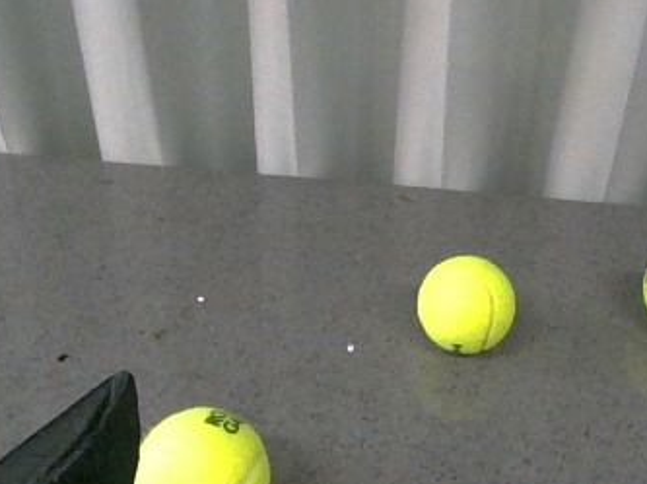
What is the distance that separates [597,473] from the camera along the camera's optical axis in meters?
0.439

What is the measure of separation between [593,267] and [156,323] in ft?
1.156

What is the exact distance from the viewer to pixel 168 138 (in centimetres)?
76.4

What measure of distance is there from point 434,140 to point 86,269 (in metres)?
0.324

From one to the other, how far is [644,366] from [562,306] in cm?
8.1

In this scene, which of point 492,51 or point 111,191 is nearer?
point 492,51

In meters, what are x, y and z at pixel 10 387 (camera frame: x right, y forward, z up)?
(-0.195, 0.498, -0.091)

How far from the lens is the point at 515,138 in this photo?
72.1cm

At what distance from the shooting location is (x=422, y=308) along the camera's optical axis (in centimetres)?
52.5

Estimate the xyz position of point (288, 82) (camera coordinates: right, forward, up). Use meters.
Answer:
(-0.031, 0.700, 0.143)

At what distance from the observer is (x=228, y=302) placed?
1.905ft

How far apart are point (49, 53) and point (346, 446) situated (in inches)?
19.71

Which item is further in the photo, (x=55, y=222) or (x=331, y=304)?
(x=55, y=222)

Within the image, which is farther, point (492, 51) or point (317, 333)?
point (492, 51)

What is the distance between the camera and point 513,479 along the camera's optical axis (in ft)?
1.431

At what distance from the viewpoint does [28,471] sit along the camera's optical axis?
8.0 cm

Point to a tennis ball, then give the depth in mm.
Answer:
(201, 477), 371 mm

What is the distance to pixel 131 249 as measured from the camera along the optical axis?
0.641m
